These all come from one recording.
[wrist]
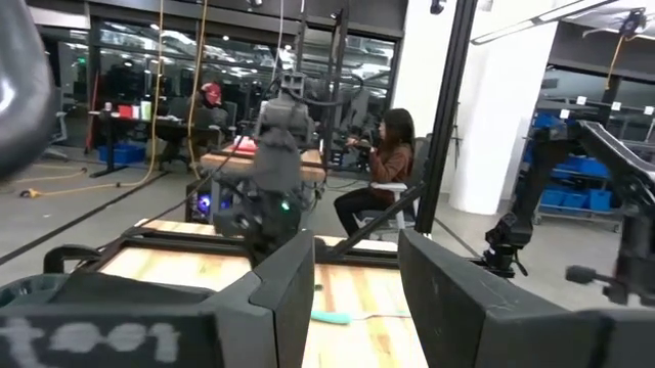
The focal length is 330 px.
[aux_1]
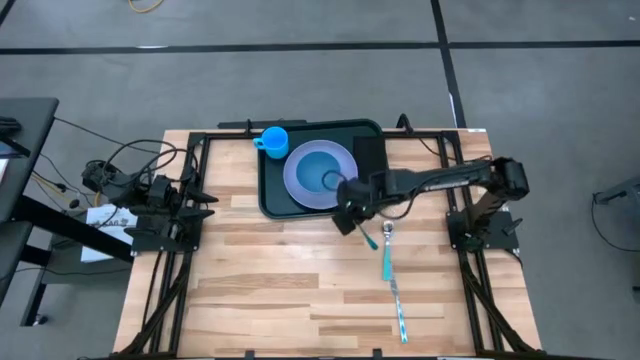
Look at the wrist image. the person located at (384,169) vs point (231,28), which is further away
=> Point (231,28).
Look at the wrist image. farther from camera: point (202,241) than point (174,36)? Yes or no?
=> No.
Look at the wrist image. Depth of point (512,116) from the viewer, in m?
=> 3.90 m.
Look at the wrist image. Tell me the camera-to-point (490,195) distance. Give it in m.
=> 4.13 m.
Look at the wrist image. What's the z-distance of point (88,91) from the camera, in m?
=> 3.85 m.
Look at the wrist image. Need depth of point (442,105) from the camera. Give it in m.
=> 0.75 m.
